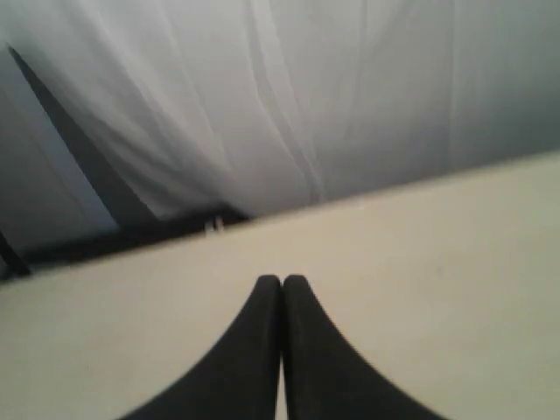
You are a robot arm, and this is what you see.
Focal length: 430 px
Camera-to-point at <553, 307> range, in mm?

465

Camera-to-point at <269, 361> range, in mm?

77

Camera-to-point at <454, 292> range, in mm?

506

